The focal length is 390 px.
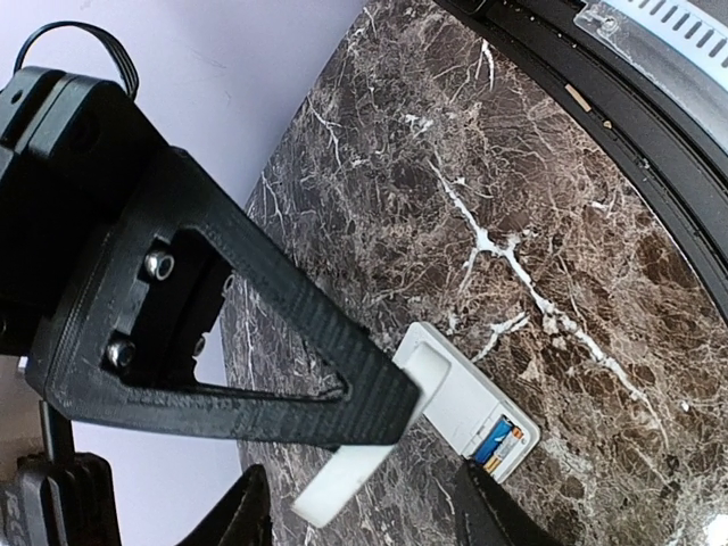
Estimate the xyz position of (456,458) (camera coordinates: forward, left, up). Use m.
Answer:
(0.275, -0.080, -0.144)

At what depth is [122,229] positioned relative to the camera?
72 millimetres

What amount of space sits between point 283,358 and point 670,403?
1.510ft

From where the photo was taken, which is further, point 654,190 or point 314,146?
point 314,146

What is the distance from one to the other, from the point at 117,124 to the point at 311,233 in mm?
443

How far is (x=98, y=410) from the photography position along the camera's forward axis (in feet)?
0.22

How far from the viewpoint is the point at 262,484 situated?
81 mm

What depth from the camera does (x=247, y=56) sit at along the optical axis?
1.862 ft

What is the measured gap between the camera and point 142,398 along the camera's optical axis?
70 mm

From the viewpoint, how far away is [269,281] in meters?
0.08

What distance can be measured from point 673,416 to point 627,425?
30 mm

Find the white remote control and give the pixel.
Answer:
[455, 381]

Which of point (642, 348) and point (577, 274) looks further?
point (577, 274)

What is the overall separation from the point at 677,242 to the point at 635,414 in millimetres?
101

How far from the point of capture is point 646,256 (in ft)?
0.60

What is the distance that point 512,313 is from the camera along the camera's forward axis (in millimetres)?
257

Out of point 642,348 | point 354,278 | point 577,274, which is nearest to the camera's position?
point 642,348

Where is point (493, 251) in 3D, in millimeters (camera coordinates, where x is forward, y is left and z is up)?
(276, -102, 17)
